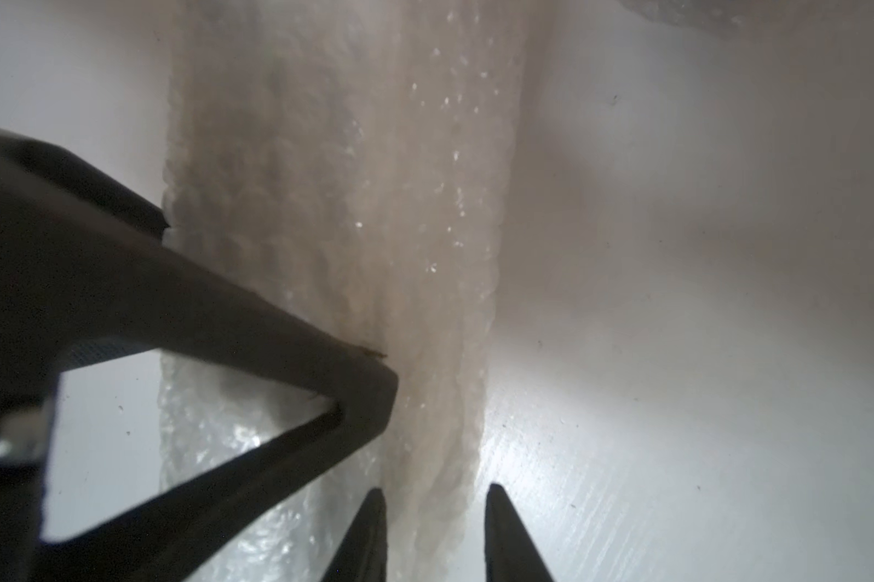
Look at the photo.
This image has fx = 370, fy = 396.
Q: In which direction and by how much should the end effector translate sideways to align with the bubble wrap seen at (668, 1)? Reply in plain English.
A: From here, 9.1 cm to the right.
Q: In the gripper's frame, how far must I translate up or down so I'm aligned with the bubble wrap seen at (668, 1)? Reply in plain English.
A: It's 12.1 cm up in the gripper's frame.
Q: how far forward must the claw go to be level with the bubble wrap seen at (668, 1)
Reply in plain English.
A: The bubble wrap seen at (668, 1): 11.3 cm.
